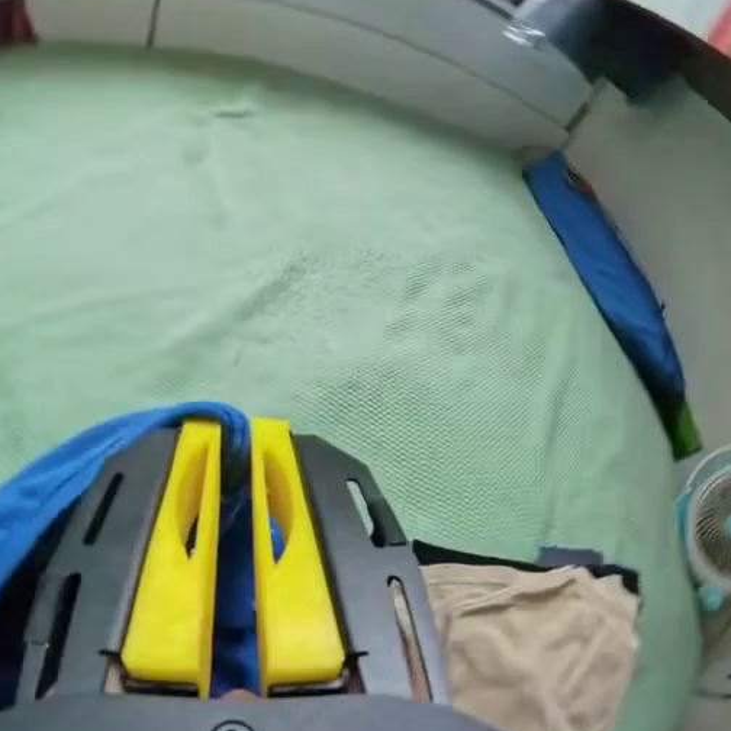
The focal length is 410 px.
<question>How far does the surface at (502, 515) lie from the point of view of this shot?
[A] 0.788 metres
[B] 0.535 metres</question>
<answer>[B] 0.535 metres</answer>
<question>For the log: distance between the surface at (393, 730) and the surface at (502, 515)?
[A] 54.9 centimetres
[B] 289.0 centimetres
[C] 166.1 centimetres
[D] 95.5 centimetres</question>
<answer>[A] 54.9 centimetres</answer>
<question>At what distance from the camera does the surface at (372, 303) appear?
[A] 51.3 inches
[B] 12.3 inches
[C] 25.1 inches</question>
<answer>[C] 25.1 inches</answer>
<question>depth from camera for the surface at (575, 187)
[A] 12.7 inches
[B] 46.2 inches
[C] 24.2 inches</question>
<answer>[B] 46.2 inches</answer>
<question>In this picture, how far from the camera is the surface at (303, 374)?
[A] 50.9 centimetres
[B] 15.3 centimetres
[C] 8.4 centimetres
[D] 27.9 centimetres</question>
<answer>[A] 50.9 centimetres</answer>
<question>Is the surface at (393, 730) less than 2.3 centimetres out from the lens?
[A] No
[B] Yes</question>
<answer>[A] No</answer>
